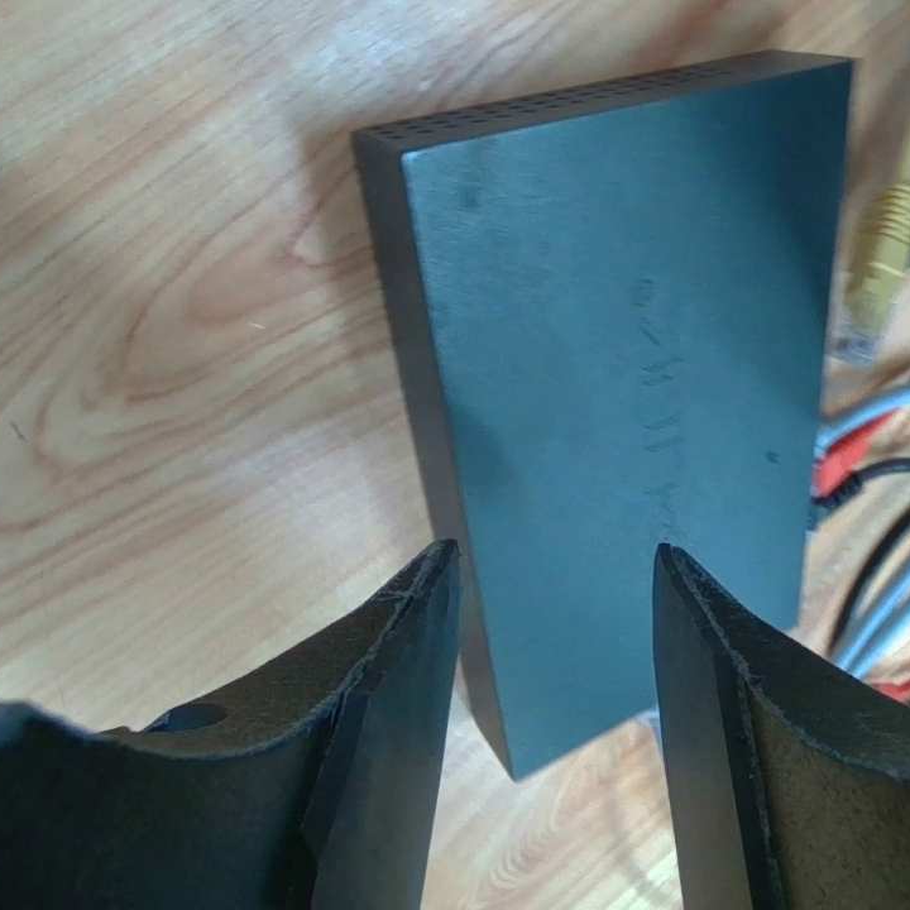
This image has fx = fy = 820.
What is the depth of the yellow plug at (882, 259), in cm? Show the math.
Real span ≈ 4.6 cm
Endpoints: (857, 362), (901, 183)
Span in the image = sqrt((901 - 857)^2 + (362 - 183)^2) = 184 px
Distance = focal length * real span / span in the image = 820 * 4.6 / 184 = 20.5 cm
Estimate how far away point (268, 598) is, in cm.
17.9
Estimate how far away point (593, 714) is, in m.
0.216
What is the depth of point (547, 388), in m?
0.161
